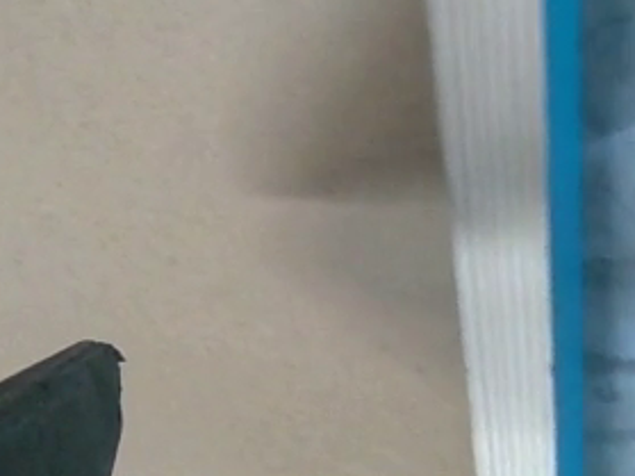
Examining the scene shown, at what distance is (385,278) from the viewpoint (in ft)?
0.597

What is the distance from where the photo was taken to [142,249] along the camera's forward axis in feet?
0.667

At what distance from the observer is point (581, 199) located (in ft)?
0.510

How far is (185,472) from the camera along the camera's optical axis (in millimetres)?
247

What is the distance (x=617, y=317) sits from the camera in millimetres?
167

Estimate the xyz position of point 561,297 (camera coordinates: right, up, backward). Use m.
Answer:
(0.042, -0.010, -0.164)

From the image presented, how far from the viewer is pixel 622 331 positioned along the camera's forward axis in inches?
6.62

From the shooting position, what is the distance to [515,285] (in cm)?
16.4

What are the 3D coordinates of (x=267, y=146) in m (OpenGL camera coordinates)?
(-0.008, 0.016, -0.173)

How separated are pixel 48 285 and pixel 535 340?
0.110 m

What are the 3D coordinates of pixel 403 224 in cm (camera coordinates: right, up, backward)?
(1.6, 0.2, -17.2)

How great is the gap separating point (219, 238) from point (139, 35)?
43 mm

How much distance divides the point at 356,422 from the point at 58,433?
0.302ft

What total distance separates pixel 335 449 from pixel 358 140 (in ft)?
0.271

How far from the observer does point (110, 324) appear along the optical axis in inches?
8.77

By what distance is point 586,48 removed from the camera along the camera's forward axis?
0.458 ft
